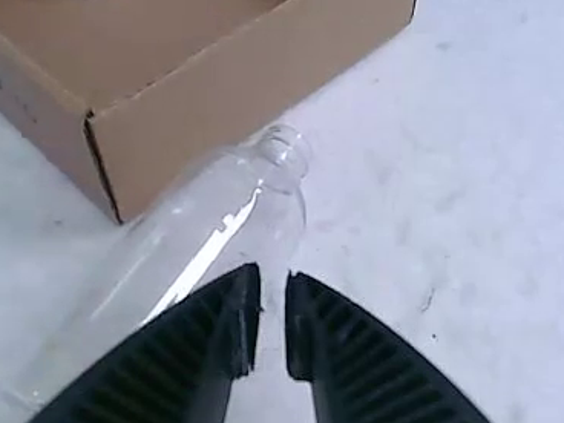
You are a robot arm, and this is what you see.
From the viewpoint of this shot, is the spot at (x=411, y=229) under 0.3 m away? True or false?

true

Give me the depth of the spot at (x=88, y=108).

about 19.4 cm

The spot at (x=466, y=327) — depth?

about 20.4 cm

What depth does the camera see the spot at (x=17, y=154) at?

about 25.3 cm

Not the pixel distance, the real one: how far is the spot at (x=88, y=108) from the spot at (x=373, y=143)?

about 10.3 cm

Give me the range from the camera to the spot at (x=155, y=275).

about 20.7 cm

